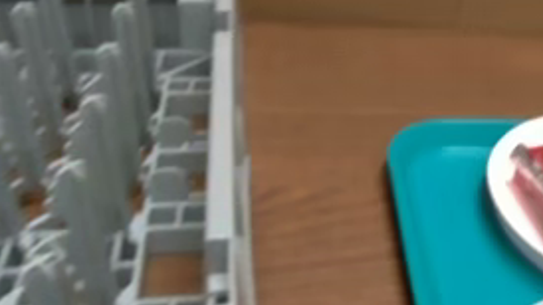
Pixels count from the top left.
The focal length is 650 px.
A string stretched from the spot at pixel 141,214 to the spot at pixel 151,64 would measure 147 millimeters.
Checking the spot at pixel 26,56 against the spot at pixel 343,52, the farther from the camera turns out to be the spot at pixel 343,52.
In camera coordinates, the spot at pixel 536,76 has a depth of 531 millimeters.
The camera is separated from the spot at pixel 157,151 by 394 millimeters.
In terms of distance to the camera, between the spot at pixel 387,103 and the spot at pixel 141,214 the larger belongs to the spot at pixel 387,103.
